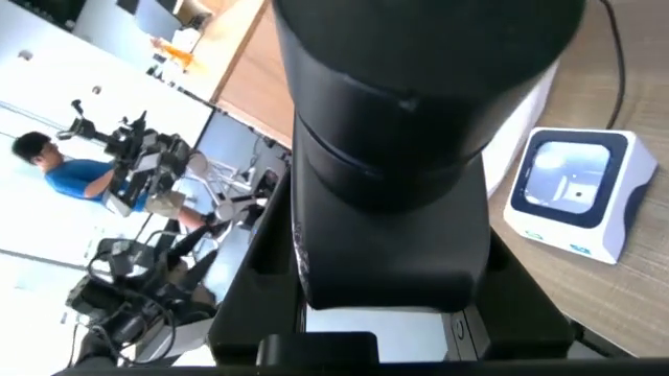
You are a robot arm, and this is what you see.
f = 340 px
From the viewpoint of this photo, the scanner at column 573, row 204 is 0.313 meters away.
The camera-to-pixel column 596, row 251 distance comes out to 0.304 meters.
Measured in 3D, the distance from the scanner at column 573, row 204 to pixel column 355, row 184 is 0.333 meters.
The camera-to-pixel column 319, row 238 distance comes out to 0.066 meters.
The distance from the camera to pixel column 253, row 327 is 0.071 meters.
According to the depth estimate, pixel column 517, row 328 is 0.071 meters from the camera.
